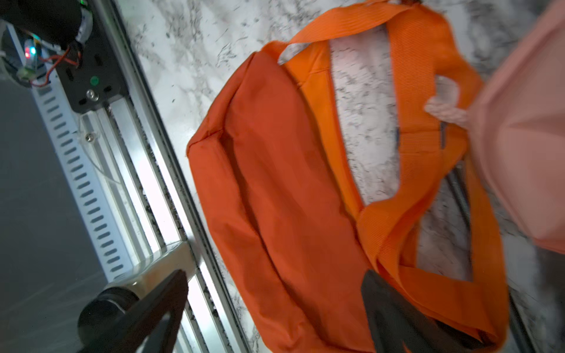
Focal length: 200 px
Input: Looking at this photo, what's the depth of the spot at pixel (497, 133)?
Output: 16.3 cm
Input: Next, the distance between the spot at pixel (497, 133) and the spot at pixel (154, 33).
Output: 37.4 cm
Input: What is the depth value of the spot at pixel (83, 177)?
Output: 25.3 cm
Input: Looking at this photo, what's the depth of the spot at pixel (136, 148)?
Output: 25.2 cm
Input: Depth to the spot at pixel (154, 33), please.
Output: 25.1 cm
